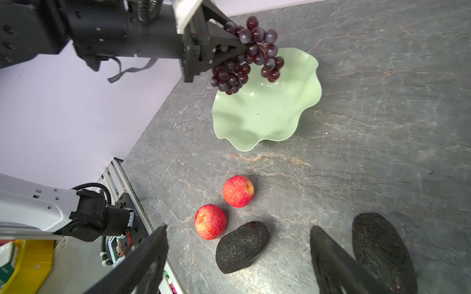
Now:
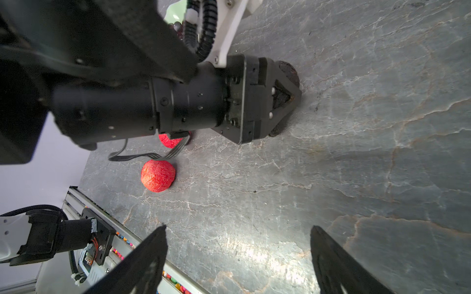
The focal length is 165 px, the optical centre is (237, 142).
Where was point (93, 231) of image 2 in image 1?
[129, 225]
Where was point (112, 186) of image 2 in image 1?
[155, 189]
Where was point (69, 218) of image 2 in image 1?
[108, 190]
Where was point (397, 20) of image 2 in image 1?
out of view
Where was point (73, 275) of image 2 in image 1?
[102, 253]
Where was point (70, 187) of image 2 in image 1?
[114, 158]
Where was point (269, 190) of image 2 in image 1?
out of view
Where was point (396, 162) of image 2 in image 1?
out of view
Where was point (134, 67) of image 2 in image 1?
moved
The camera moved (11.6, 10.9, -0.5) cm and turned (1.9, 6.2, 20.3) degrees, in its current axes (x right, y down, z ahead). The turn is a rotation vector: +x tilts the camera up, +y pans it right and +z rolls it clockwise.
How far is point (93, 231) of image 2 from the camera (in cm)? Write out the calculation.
Match in image 1: (129, 225)
Lens distortion: small, but non-square pixels can throw off triangulation
Estimated depth ≈ 40.0 cm
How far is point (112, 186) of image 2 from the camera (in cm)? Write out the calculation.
Match in image 1: (155, 189)
Lens distortion: small
Corrected for the turn = (155, 189) rotated by (-1.9, -6.2, -20.3) degrees = (155, 228)
Parallax in x = 155 - 112 = 43 px
Pixels from centre = 155 - 237 = -82 px
Depth = (focal length · move right - pixels from centre · move ahead) / parallax = (165 · 11.6 - (-82) · (-0.5)) / 43 = (1914 - 41) / 43 = 1873 / 43 = 43.6 cm
